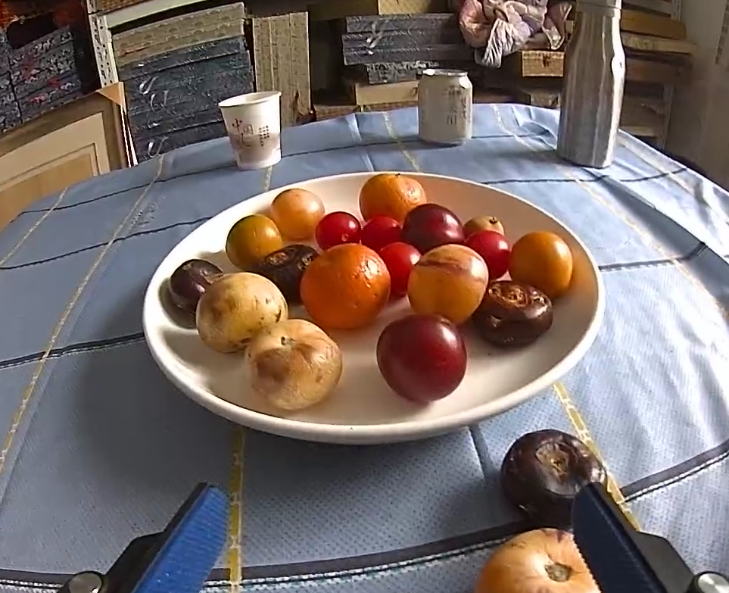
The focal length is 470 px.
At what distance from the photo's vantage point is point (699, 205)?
0.391 metres

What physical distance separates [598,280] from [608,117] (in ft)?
1.099

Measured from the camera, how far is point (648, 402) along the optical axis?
200mm

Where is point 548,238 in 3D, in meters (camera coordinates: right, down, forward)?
(0.101, -0.034, 0.243)

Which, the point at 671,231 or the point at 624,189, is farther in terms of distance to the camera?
the point at 624,189

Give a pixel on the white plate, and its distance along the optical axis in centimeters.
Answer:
(581, 335), 19.4 centimeters

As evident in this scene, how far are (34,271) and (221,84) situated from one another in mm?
1046

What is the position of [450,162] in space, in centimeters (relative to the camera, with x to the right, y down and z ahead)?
(9.2, -14.9, 49.1)

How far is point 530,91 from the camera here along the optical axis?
1289 millimetres

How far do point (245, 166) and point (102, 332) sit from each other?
0.987 feet

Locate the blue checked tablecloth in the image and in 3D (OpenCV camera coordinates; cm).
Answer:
(51, 411), at (-19.0, 6.1, 22.8)

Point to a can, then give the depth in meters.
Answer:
[444, 107], 0.513 meters

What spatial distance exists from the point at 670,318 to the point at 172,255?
32.0 centimetres

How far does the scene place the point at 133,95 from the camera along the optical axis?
1177mm

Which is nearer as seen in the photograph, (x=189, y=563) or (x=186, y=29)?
(x=189, y=563)

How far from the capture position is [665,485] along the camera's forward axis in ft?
0.524

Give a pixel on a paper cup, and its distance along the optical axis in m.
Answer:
[251,131], 0.499 m

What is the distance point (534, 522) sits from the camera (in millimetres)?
145

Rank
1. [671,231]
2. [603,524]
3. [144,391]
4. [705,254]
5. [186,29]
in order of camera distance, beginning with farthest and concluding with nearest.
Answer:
[186,29]
[671,231]
[705,254]
[144,391]
[603,524]

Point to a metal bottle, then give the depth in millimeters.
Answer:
(590, 82), 436 millimeters

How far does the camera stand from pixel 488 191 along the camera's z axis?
0.331m

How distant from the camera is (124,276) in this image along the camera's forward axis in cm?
34.7
